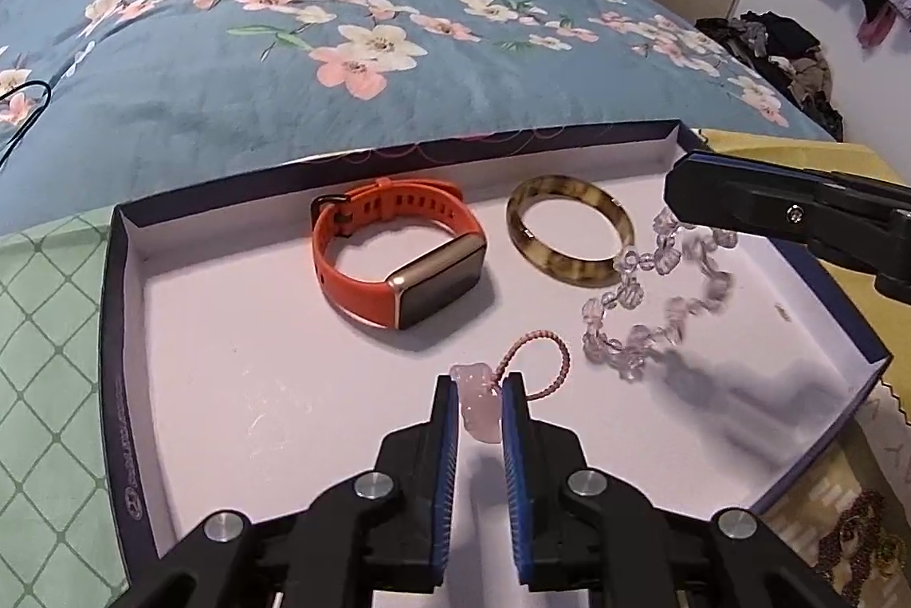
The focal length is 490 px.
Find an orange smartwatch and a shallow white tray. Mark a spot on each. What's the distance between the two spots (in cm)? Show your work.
Orange smartwatch: at (421, 287), depth: about 16.4 cm
Shallow white tray: at (257, 392), depth: about 14.9 cm
Gap in the image plane: about 6.5 cm
Depth gap = 16.4 - 14.9 = 1.5 cm
Distance = sqrt(gap in the image plane^2 + depth gap^2) = sqrt(6.5^2 + 1.5^2) = 6.7 cm
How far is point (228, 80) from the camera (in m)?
0.354
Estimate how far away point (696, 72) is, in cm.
66.5
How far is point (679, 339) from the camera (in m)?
0.197
